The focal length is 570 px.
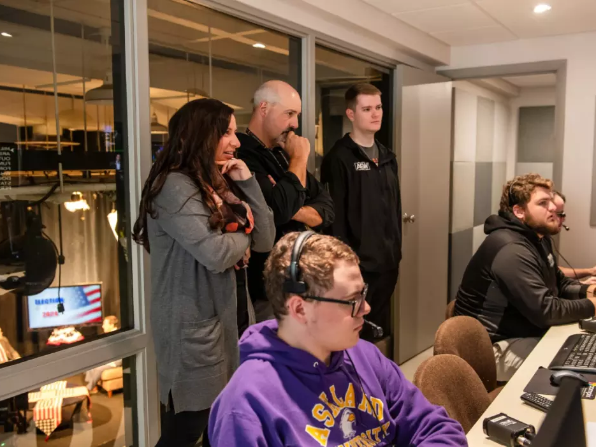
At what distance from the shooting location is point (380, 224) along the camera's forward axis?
3287 mm

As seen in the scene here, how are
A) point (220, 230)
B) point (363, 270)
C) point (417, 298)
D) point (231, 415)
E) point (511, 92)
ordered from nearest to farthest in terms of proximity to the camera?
point (231, 415) < point (220, 230) < point (363, 270) < point (417, 298) < point (511, 92)

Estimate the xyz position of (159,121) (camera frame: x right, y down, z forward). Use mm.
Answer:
(-581, -427, 2414)

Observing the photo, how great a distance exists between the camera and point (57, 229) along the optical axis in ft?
6.88

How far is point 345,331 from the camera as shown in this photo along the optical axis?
1.32 metres

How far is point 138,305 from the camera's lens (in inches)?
92.5

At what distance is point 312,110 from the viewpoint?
3.21m

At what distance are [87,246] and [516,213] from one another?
78.4 inches

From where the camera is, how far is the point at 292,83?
3.20m

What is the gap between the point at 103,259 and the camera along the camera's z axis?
2.29 m

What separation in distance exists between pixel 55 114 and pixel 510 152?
604 cm

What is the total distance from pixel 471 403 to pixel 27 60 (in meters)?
1.85

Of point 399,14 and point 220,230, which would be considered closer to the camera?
point 220,230

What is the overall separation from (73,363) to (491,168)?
17.1 ft

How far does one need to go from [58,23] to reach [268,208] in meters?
1.00

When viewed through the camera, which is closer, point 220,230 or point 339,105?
point 220,230

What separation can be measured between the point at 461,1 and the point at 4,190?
2.54 metres

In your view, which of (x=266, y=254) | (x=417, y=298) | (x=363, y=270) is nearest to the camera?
(x=266, y=254)

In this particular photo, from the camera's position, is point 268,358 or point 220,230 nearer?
point 268,358

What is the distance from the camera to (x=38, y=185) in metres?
2.03

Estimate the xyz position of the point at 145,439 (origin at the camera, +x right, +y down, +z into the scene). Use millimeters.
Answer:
(-638, 899, 2407)

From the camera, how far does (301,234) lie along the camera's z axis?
1349 millimetres

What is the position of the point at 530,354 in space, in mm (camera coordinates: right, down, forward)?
(869, 492, 2128)
